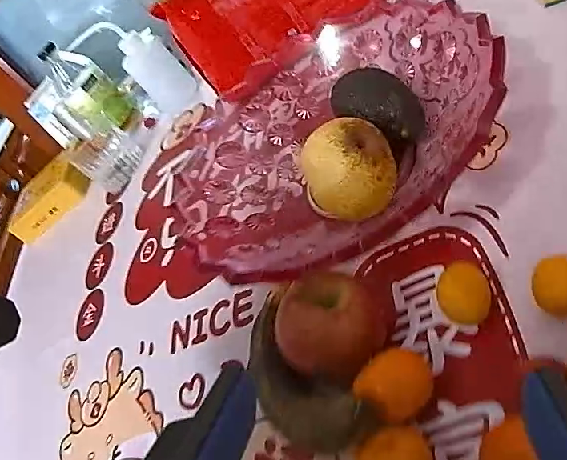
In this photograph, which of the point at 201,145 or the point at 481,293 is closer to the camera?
the point at 481,293

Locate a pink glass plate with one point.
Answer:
[467,47]

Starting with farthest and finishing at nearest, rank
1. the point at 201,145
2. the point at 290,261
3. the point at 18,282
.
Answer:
1. the point at 18,282
2. the point at 201,145
3. the point at 290,261

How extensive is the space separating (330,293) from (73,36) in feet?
2.249

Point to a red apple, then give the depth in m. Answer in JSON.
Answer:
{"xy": [327, 323], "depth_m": 0.263}

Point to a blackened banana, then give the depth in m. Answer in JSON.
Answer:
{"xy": [299, 399], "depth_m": 0.261}

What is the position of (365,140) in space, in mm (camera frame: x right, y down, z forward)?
(52, -58, 308)

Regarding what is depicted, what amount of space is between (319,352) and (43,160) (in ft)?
6.227

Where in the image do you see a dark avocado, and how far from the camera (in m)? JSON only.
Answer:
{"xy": [379, 105], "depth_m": 0.344}

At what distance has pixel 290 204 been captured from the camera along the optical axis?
1.351 ft

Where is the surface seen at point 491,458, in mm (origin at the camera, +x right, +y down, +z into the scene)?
(89, 104, 188)

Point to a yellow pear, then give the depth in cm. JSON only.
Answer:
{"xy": [349, 169], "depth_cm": 30.7}

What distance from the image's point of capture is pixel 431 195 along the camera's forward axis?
0.243m

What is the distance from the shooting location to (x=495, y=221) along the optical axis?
0.956ft

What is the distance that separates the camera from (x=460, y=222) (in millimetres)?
308

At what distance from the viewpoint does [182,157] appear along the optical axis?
585 mm

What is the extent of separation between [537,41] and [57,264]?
0.659 metres

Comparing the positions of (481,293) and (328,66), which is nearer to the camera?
(481,293)

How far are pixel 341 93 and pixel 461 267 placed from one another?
6.87 inches

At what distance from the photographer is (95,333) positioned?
19.67 inches

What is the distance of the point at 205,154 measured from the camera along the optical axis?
0.426 metres

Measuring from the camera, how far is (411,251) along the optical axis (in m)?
0.319
